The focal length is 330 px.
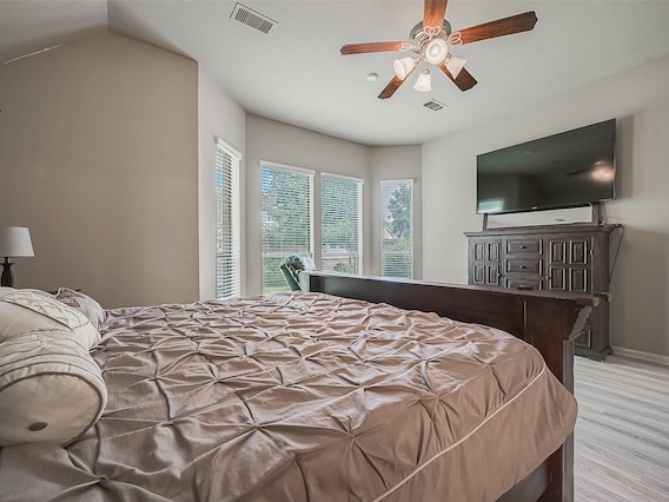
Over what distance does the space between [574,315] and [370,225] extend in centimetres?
457

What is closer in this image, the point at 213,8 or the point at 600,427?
the point at 600,427

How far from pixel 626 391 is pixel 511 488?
7.56ft

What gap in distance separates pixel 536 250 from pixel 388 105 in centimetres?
245

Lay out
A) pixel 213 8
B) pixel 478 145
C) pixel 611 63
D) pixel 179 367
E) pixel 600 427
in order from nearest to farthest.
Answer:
pixel 179 367, pixel 600 427, pixel 213 8, pixel 611 63, pixel 478 145

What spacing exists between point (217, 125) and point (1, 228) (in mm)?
2089

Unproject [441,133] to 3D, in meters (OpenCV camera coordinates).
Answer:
(1.65, -1.81, 5.09)

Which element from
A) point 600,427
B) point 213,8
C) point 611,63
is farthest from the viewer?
point 611,63

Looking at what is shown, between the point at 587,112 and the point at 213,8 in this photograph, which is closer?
the point at 213,8

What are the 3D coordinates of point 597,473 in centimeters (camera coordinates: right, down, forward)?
(132, 111, 163)

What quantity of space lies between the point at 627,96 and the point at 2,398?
194 inches

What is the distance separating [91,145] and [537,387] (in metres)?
3.55

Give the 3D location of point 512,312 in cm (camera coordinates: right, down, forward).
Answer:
(78, 27, 143)

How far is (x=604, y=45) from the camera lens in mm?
2908

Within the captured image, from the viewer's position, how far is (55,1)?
2375 millimetres

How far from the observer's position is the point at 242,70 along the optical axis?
133 inches

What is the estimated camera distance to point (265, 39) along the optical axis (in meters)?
2.88

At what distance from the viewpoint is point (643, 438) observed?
189 cm

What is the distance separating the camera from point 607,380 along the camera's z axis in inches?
108

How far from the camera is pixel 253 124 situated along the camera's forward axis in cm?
449

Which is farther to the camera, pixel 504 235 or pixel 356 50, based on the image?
pixel 504 235

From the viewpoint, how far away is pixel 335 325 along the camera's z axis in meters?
1.52

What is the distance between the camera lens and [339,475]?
2.06ft
